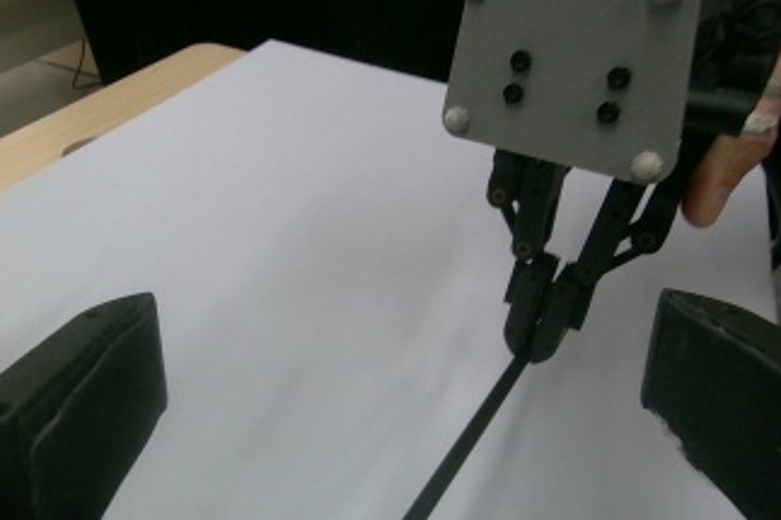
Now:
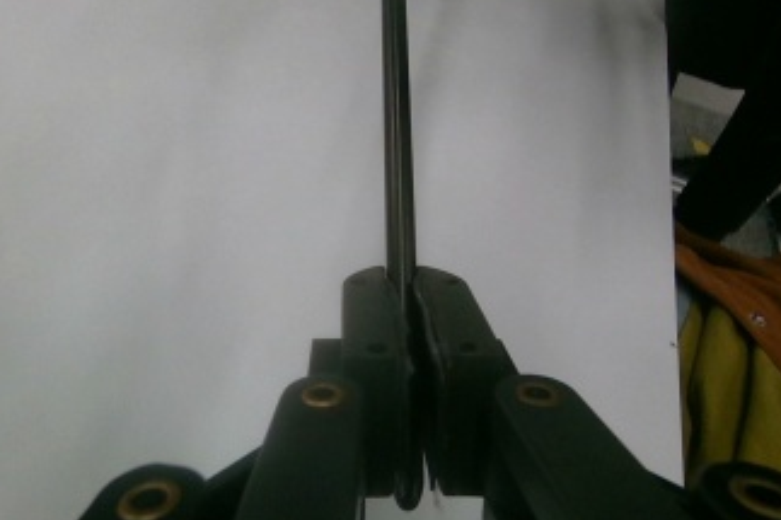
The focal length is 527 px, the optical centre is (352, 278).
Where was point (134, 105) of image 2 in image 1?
[250, 375]
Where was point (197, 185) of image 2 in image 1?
[293, 458]
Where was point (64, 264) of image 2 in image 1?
out of view
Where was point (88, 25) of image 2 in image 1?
[224, 299]
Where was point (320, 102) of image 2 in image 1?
[410, 369]
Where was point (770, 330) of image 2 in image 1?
out of view
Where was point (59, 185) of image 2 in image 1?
[181, 455]
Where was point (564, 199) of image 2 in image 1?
[660, 481]
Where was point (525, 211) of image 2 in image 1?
[616, 495]
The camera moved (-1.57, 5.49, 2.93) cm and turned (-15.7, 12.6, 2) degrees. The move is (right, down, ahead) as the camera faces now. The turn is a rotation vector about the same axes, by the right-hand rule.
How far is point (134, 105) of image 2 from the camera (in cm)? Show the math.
Same point in image 1: (250, 375)
Lens distortion: small
Corrected for the turn = (250, 375) rotated by (15.7, -12.6, -2) degrees = (125, 236)
Disparity in y = 236 - 105 = 131 px
Pixels from centre = 236 - 278 = -42 px
Depth = (focal length * move down - pixels from centre * move ahead) / disparity = (527 * 5.49 - (-42) * 2.93) / 131 = (2893.23 - (-123.06)) / 131 = 3016.29 / 131 = 23.0 cm
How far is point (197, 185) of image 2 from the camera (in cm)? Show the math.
Same point in image 1: (293, 458)
Lens distortion: small
Corrected for the turn = (293, 458) rotated by (15.7, -12.6, -2) degrees = (181, 315)
Disparity in y = 315 - 185 = 130 px
Pixels from centre = 315 - 278 = 37 px
Depth = (focal length * move down - pixels from centre * move ahead) / disparity = (527 * 5.49 - 37 * 2.93) / 130 = (2893.23 - 108.41) / 130 = 2784.82 / 130 = 21.4 cm
